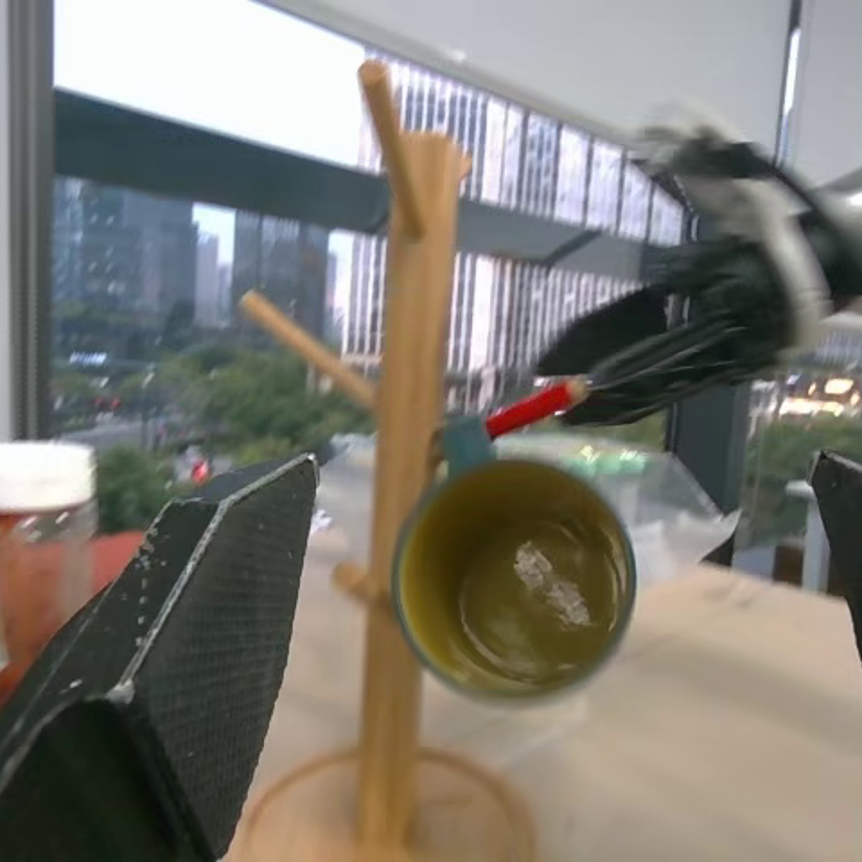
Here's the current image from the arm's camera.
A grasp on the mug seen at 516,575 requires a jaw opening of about 8.2 cm.
